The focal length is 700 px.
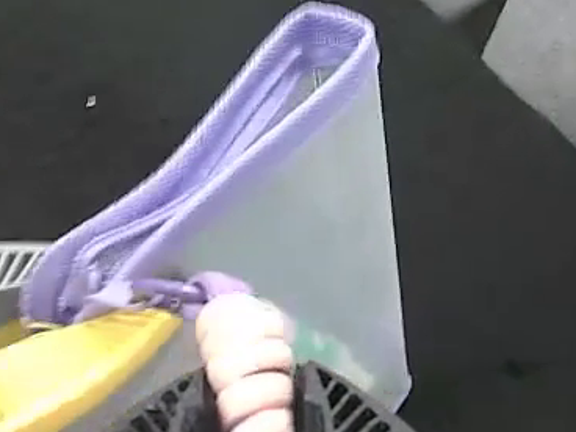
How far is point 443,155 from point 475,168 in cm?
2.1

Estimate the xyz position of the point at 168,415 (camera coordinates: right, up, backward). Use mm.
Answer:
(-20, -34, -118)

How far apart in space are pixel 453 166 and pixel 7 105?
0.847ft

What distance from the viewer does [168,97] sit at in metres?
0.423

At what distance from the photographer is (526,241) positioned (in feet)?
1.353

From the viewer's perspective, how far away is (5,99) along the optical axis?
404 millimetres

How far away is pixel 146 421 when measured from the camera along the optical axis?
0.376ft

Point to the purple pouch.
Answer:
(295, 207)

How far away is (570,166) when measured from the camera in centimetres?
44.8

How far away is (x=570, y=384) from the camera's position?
0.370 metres

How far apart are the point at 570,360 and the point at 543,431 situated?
46mm

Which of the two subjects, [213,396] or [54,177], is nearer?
[213,396]

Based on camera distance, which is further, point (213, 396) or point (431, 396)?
point (431, 396)

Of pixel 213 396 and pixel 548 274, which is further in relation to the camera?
pixel 548 274

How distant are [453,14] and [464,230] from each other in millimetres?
184

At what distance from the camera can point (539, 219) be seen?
1.387ft

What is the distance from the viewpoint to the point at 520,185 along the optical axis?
0.433 meters

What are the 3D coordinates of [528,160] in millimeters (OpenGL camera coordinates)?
(152, 35, -445)
